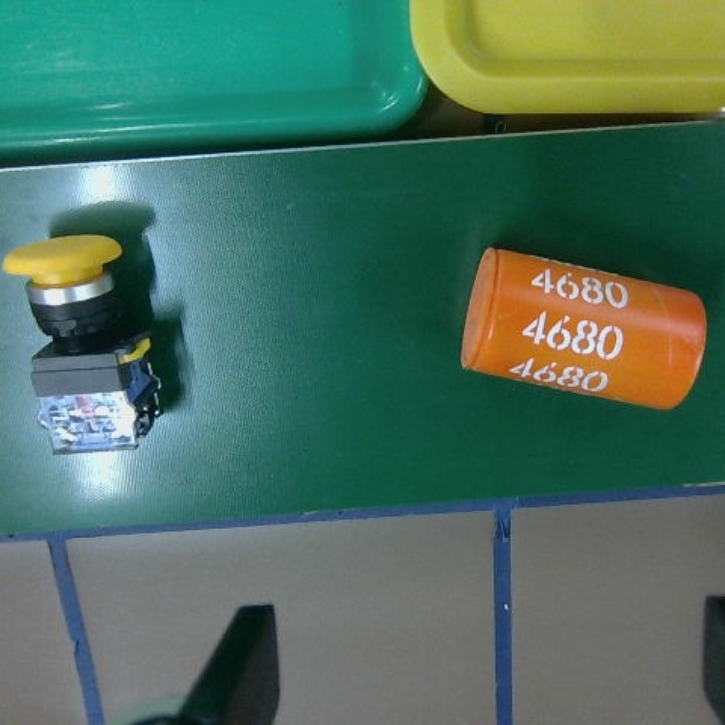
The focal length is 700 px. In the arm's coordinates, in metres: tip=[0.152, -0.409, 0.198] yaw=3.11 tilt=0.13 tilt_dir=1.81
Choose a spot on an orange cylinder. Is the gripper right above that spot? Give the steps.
Orange cylinder: pixel (549, 323)
Spot straight below the gripper: (450, 423)
Gap right in the image ≈ 0.031 m
Gap up in the image ≈ 0.049 m
Image right, in the arm's axes = (cos(yaw), sin(yaw)) = (cos(3.11), sin(3.11)) = (-1.000, 0.032)
Image up, in the arm's axes = (-sin(yaw), cos(yaw)) = (-0.032, -1.000)
Move = gap right · image right + gap up · image up = 0.031 · (-1.000, 0.032) + 0.049 · (-0.032, -1.000) = (-0.033, -0.048) m
Target = tip + move = (0.152, -0.409) + (-0.033, -0.048) = (0.119, -0.457) m
Length of the move = √((-0.033)² + (-0.048)²) = 0.058 m
Lined up (within 0.02 m)? 0.058 ≥ 0.02, so no
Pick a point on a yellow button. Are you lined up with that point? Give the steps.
Yellow button: pixel (62, 260)
Spot straight below the gripper: (450, 423)
Gap right in the image ≈ -0.137 m
Gap up in the image ≈ 0.073 m
Image right, in the arm's axes = (cos(yaw), sin(yaw)) = (cos(3.11), sin(3.11)) = (-1.000, 0.032)
Image up, in the arm's axes = (-sin(yaw), cos(yaw)) = (-0.032, -1.000)
Move = gap right · image right + gap up · image up = -0.137 · (-1.000, 0.032) + 0.073 · (-0.032, -1.000) = (0.135, -0.077) m
Target = tip + move = (0.152, -0.409) + (0.135, -0.077) = (0.287, -0.486) m
Length of the move = √(0.135² + (-0.077)²) = 0.155 m
Lined up (within 0.02 m)? 0.155 ≥ 0.02, so no
